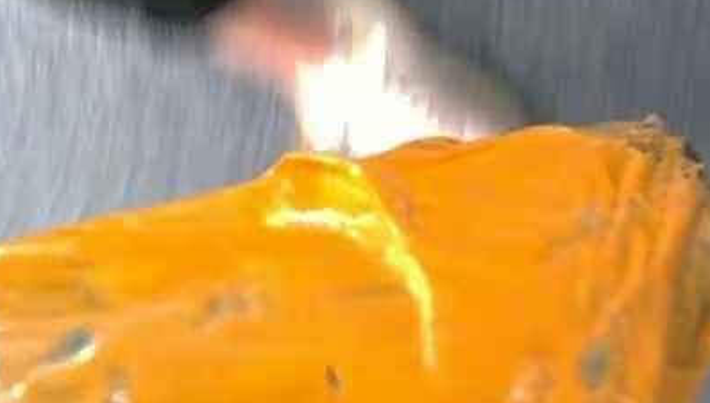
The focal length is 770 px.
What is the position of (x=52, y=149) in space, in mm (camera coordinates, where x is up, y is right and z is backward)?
(63, -381, -929)

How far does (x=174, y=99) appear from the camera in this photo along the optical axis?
0.803m

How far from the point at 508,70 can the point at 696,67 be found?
0.125 metres

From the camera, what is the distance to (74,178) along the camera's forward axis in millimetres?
906

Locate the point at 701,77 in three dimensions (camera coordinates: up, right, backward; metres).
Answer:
(0.082, 0.221, -0.535)

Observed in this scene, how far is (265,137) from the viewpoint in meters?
0.737

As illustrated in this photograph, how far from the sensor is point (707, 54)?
1.746 ft

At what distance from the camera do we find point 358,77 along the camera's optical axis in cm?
56.6

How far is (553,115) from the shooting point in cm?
58.7

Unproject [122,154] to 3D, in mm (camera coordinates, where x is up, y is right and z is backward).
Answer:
(52, -265, -853)

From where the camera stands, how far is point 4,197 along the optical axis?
38.80 inches

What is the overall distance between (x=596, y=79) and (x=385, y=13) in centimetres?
18.1

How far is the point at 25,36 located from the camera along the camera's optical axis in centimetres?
94.4

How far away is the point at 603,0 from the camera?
0.563 m

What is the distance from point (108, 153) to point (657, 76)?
0.581 metres
